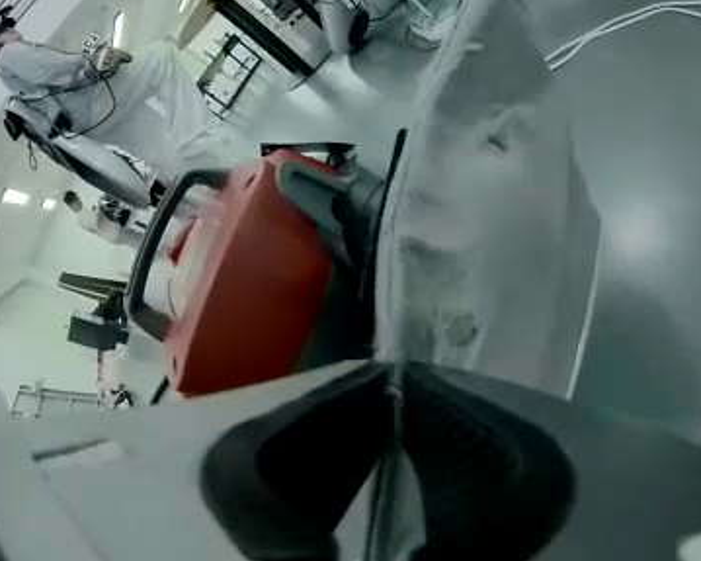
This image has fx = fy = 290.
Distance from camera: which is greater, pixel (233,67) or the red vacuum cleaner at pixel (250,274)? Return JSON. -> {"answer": "pixel (233,67)"}
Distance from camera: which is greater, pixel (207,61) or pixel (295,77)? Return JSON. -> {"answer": "pixel (207,61)"}
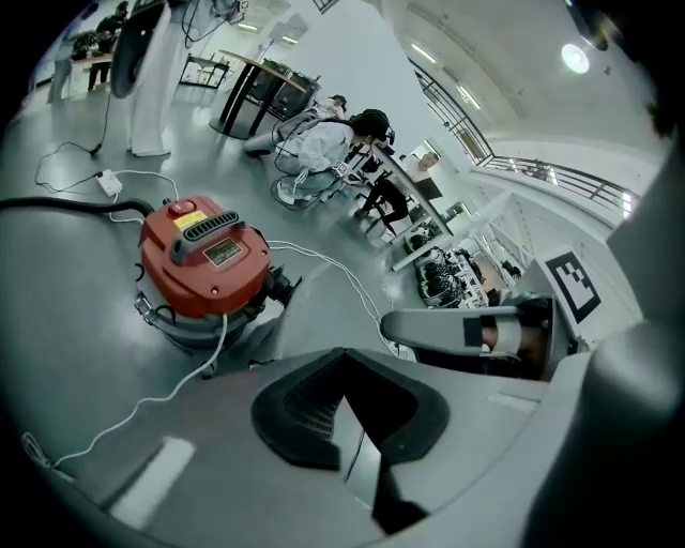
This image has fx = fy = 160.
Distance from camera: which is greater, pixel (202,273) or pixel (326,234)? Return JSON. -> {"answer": "pixel (326,234)"}
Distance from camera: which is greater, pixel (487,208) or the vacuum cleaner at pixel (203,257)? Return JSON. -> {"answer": "pixel (487,208)"}
